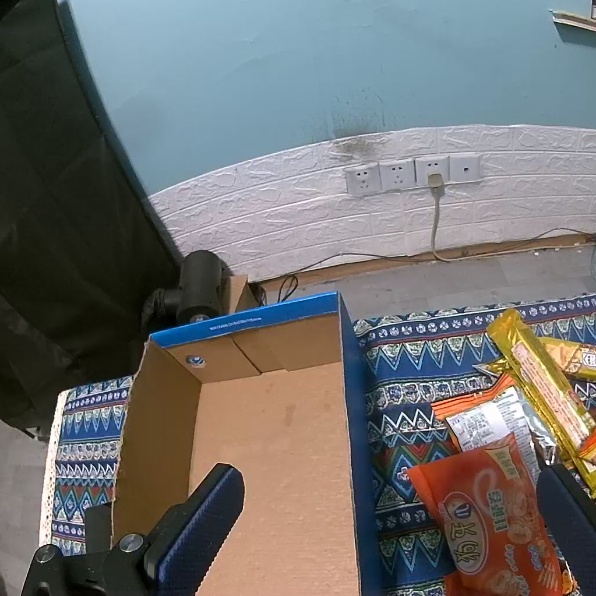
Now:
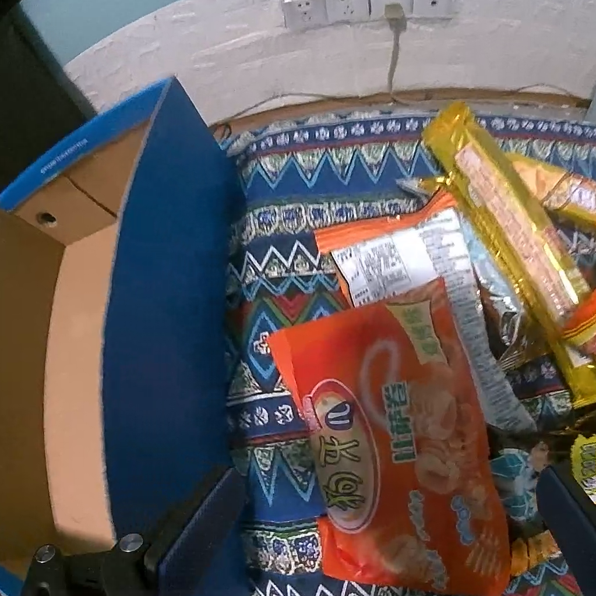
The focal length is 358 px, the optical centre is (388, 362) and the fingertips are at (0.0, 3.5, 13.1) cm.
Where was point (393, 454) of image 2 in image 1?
[495, 527]
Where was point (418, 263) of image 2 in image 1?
[498, 424]
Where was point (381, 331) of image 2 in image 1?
[483, 464]
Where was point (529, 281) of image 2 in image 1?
[559, 426]
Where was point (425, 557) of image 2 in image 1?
[515, 580]
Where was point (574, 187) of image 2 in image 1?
[584, 354]
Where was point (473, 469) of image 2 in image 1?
[538, 531]
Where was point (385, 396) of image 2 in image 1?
[488, 498]
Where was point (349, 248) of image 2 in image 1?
[456, 416]
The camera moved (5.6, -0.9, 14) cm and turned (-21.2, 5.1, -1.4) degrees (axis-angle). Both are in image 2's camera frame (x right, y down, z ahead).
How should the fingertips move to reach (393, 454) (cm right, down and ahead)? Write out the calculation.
Same point in image 1: (495, 527)
Lens distortion: too large to triangulate
Depth ≈ 15.1 cm
Right of the camera = (x − centre x) × depth / focal length = (393 − 388) × 15.1 / 358 = 0.2 cm
Down from the camera = (y − centre y) × depth / focal length = (454 − 362) × 15.1 / 358 = 3.9 cm
Offset = (right, down, depth) − fingertips = (0.2, 3.9, 15.1) − (0.0, 3.5, 13.1) = (0.2, 0.4, 2.0) cm
Would the fingertips close on that exact spot? no
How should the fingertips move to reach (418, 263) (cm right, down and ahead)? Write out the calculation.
Same point in image 1: (498, 424)
Lens distortion: too large to triangulate
Depth ≈ 18.0 cm
Right of the camera = (x − centre x) × depth / focal length = (418 − 388) × 18.0 / 358 = 1.5 cm
Down from the camera = (y − centre y) × depth / focal length = (263 − 362) × 18.0 / 358 = -5.0 cm
Offset = (right, down, depth) − fingertips = (1.5, -5.0, 18.0) − (0.0, 3.5, 13.1) = (1.5, -8.5, 4.9) cm
Would the fingertips close on that exact spot? no
